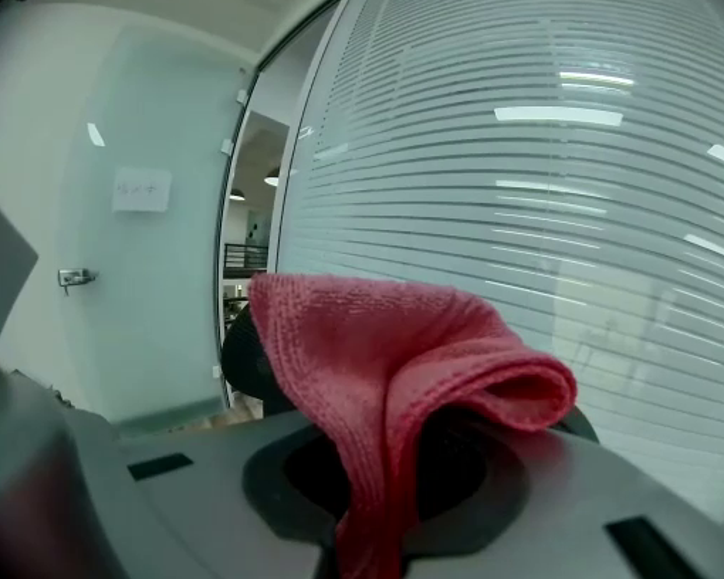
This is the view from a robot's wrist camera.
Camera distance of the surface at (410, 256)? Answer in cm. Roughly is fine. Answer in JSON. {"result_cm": 31}
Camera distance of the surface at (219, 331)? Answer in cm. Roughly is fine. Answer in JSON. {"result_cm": 128}
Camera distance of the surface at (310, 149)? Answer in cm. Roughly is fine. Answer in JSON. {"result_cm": 48}
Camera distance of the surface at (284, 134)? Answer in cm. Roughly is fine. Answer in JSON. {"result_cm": 158}
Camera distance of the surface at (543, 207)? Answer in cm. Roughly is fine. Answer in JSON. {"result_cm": 19}
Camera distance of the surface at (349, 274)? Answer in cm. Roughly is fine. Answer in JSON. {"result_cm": 40}
